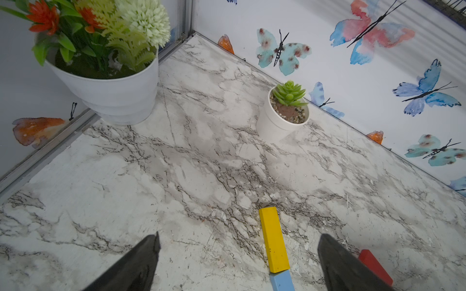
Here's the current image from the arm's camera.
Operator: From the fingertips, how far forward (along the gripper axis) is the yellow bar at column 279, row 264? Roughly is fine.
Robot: That'd be 9 cm.
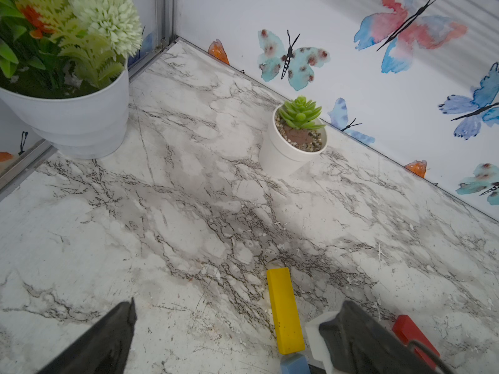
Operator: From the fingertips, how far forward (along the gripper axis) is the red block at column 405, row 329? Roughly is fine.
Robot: That'd be 12 cm.
